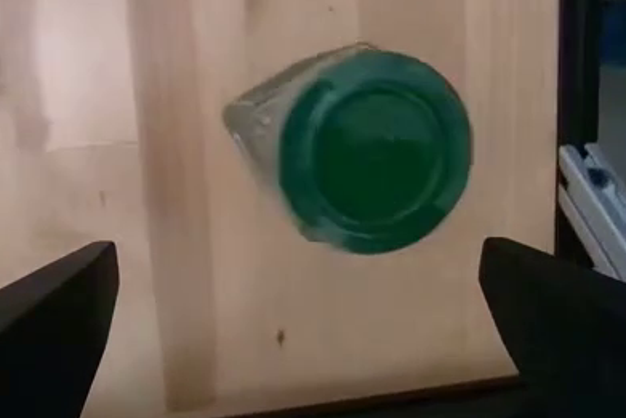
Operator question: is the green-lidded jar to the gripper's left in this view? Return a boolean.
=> False
